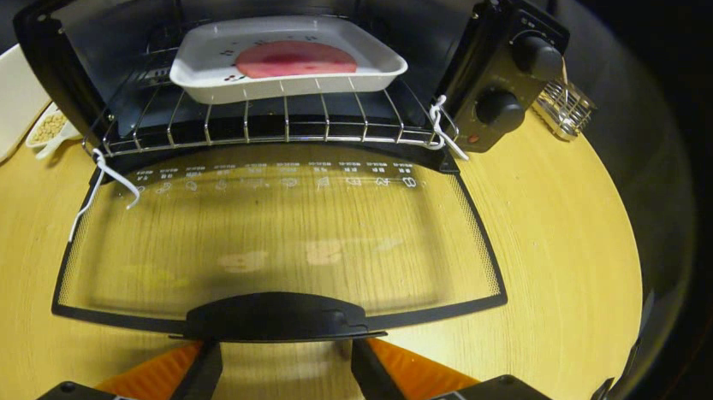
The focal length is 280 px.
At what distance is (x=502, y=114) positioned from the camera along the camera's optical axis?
0.181 meters

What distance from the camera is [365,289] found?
6.88 inches

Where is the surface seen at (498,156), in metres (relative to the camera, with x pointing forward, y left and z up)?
(0.284, -0.162, 0.058)

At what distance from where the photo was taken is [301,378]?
13.0cm

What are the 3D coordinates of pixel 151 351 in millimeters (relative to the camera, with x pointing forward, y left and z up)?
(113, 121, -107)

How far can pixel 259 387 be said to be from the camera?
0.395ft

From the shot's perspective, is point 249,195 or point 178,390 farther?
point 249,195

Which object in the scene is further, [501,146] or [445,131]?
[501,146]

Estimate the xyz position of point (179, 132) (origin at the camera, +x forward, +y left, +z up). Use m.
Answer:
(0.150, 0.110, 0.054)

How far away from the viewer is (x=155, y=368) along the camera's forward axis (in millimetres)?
76

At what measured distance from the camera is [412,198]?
224mm

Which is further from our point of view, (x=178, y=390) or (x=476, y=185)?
(x=476, y=185)

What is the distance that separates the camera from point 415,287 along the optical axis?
0.605 feet

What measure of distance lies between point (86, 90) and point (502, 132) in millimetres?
308

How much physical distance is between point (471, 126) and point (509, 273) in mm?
140

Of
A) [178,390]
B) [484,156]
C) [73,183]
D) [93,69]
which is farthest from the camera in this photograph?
[484,156]

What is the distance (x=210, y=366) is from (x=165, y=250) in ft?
0.320

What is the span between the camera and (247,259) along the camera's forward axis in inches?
6.52

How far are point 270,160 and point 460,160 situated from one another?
0.177 metres

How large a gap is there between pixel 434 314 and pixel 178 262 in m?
0.163

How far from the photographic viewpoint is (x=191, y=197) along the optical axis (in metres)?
0.177

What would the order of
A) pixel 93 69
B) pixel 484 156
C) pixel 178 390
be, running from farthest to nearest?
pixel 484 156 > pixel 93 69 > pixel 178 390

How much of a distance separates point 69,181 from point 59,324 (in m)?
0.152
